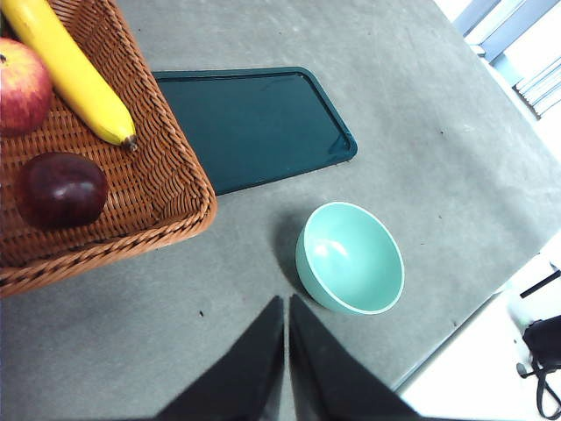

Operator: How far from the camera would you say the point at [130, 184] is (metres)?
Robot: around 0.370 m
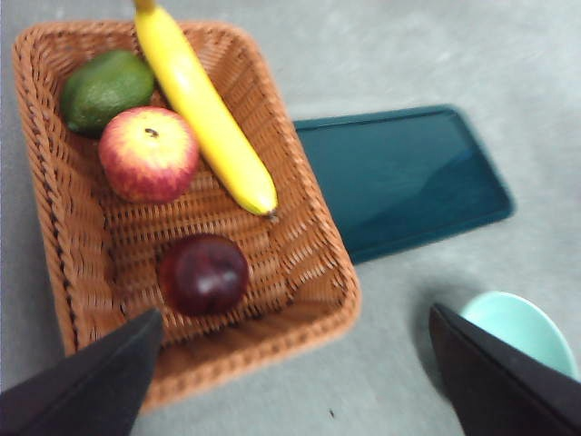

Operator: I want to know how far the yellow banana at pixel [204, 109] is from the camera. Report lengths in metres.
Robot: around 0.342 m
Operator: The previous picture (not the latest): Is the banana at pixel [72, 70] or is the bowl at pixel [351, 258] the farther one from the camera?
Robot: the bowl
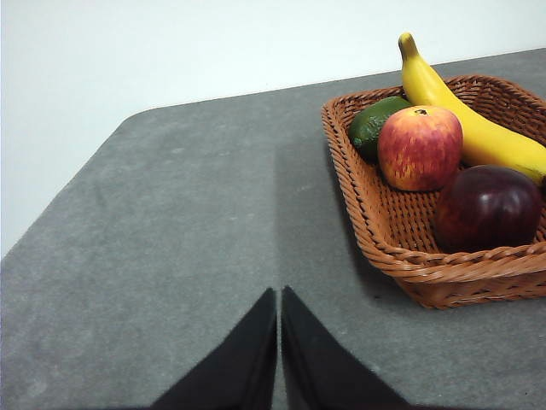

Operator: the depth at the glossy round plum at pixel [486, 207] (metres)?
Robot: around 0.238 m
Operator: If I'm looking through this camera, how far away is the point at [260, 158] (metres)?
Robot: around 0.480 m
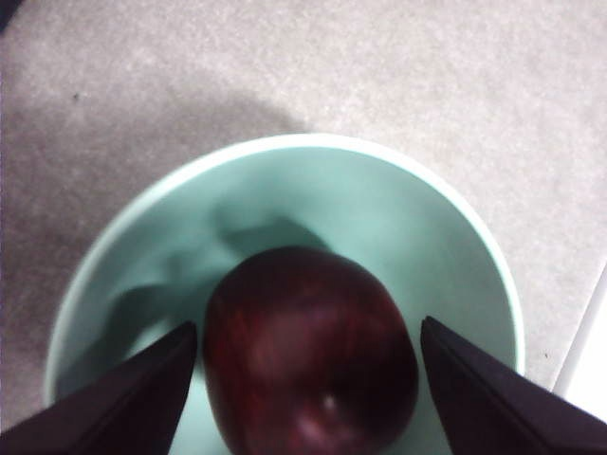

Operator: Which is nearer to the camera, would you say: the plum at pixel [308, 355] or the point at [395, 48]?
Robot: the plum at pixel [308, 355]
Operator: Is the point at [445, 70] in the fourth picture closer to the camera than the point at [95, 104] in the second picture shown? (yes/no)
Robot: yes
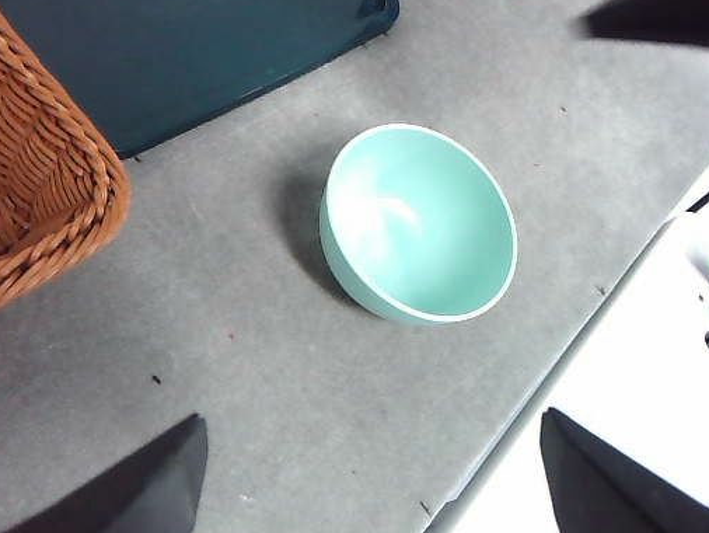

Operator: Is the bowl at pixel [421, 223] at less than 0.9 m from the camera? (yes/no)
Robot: yes
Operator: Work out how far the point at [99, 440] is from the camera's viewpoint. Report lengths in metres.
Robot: around 0.295 m
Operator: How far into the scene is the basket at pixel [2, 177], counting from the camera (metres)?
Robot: around 0.306 m
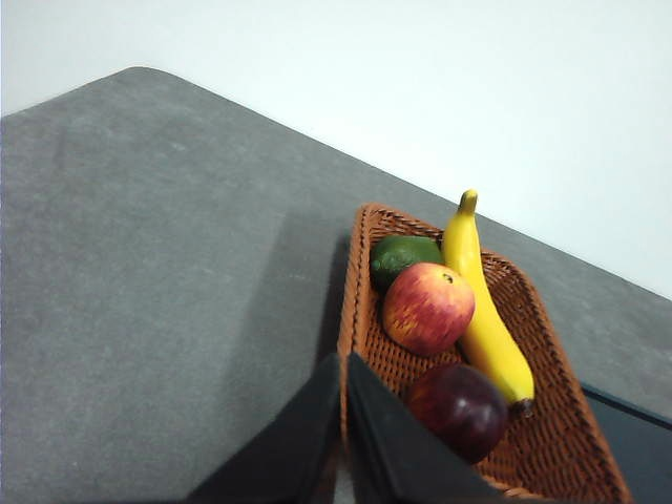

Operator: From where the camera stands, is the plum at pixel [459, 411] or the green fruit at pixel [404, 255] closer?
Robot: the plum
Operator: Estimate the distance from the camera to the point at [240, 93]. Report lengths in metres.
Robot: around 0.704 m
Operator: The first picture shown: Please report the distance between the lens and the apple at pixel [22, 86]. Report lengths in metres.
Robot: around 0.299 m
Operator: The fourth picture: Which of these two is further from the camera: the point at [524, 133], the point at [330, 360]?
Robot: the point at [524, 133]
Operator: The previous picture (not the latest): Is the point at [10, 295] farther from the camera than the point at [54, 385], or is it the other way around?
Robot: the point at [54, 385]
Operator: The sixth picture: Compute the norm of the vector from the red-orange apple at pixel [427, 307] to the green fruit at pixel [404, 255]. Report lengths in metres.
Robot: around 0.074 m
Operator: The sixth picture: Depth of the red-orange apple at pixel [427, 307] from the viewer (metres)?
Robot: around 0.361 m
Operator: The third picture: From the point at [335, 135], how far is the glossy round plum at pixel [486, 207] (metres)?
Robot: around 0.154 m
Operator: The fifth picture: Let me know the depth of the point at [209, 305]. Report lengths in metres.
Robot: around 0.340 m
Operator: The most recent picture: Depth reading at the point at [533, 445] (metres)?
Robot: around 0.348 m
